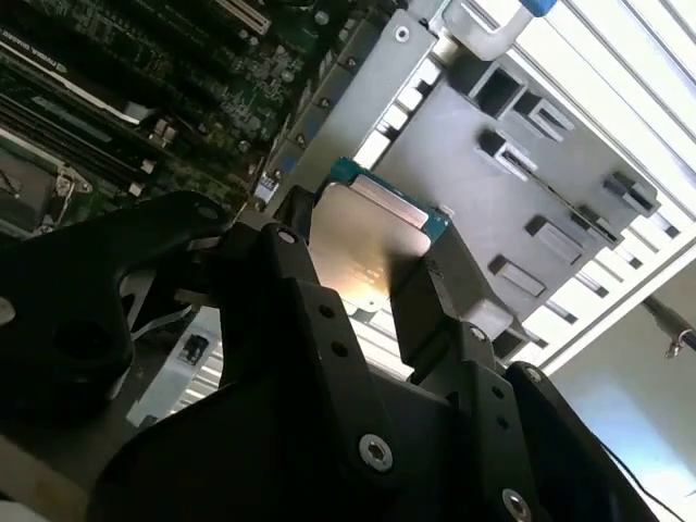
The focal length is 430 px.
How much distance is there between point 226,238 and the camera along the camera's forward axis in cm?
10.9

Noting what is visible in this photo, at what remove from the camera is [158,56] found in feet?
0.909

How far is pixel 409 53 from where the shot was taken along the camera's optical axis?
0.147 meters

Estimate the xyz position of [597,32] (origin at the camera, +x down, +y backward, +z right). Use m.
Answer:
(-0.165, -0.308, 0.181)

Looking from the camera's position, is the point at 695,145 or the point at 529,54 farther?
the point at 695,145

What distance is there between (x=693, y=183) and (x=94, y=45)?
0.478m

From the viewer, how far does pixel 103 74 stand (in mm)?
281

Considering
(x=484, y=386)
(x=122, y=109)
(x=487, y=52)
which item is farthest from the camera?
(x=122, y=109)

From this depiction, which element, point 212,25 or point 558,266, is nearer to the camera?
point 212,25

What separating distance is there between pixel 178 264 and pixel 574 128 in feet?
1.099

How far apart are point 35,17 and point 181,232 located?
0.269 m

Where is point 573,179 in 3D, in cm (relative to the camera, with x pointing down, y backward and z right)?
(-6.7, -35.4, 18.8)

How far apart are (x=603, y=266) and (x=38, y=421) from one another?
454 millimetres

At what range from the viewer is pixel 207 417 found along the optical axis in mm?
66

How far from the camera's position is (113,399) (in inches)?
2.54

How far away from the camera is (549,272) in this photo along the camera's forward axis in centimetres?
39.8

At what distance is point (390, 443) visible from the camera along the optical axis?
0.065 metres

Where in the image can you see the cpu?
[364,245]
